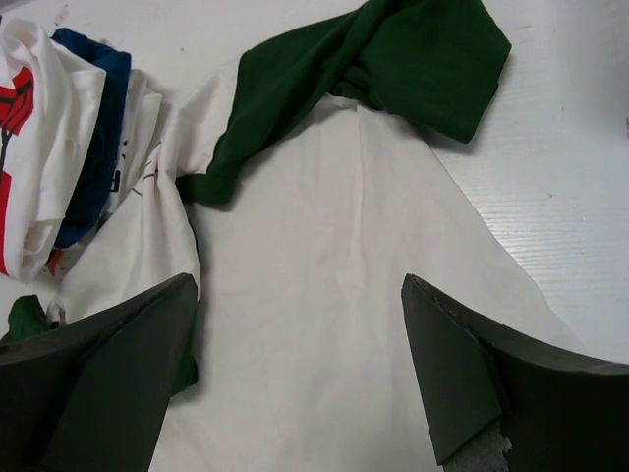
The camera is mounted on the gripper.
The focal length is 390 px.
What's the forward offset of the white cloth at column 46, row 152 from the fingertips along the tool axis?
185 millimeters

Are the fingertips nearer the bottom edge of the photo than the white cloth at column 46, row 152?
Yes

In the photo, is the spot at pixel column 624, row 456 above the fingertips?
No

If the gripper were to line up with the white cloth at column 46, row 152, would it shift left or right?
Left

